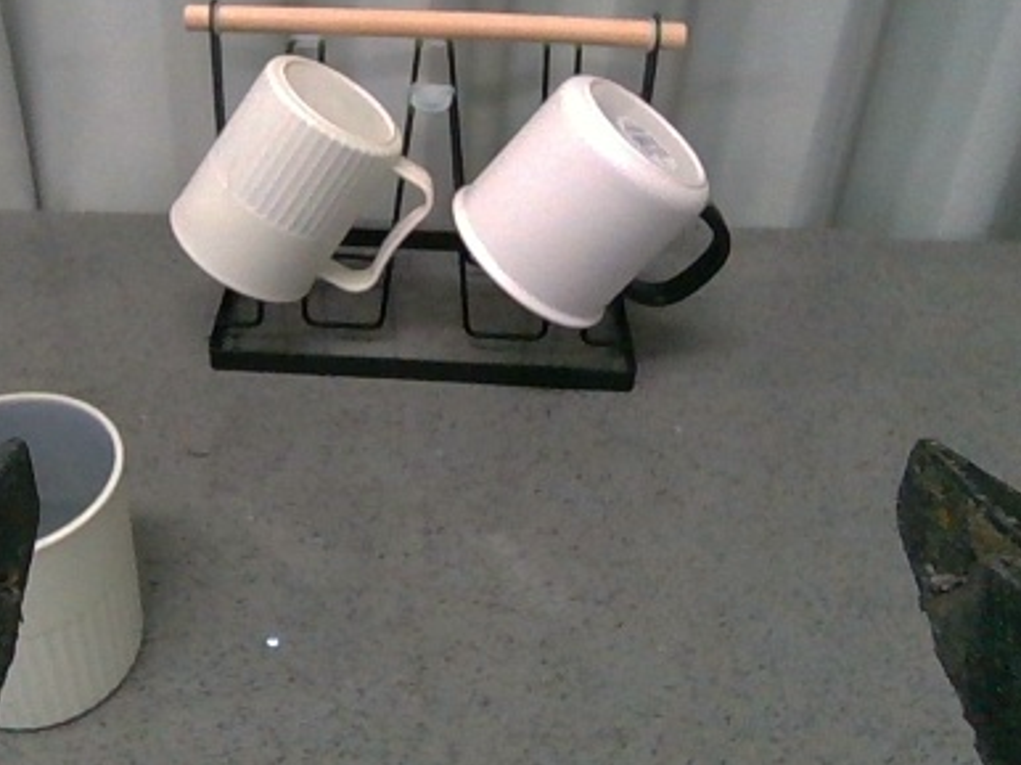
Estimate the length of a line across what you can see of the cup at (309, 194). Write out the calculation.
True size ≈ 11.6 cm
Endpoints: (243, 294), (374, 98)
Size in pixels = sqrt((374 - 243)^2 + (294 - 98)^2) = 236 px
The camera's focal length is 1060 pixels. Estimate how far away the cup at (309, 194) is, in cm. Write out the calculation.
Depth = focal length * true size / size in pixels = 1060 * 11.6 / 236 = 52.1 cm
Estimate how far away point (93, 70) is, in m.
0.669
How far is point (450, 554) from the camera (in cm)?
45.6
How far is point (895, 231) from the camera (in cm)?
72.4
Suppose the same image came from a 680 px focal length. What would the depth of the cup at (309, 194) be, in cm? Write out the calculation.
Depth = focal length * true size / size in pixels = 680 * 11.6 / 236 = 33.4 cm
